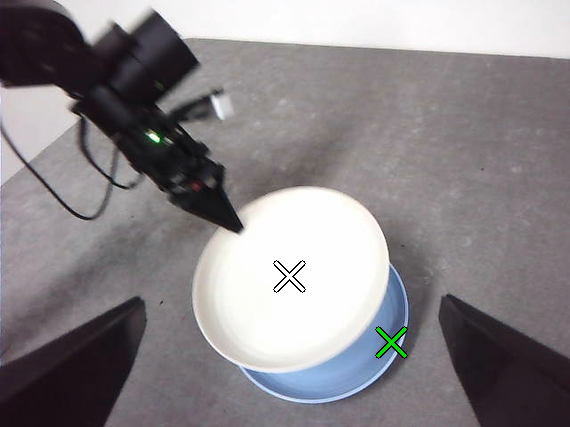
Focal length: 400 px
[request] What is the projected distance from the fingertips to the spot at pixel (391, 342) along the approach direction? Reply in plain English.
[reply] 22.6 centimeters ahead.
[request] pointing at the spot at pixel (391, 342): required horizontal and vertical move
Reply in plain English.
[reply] Needs 10.0 centimeters to the right and 19.8 centimeters down to point at the spot at pixel (391, 342).
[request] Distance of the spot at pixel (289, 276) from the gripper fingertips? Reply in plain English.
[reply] 27.8 centimeters in a straight line.
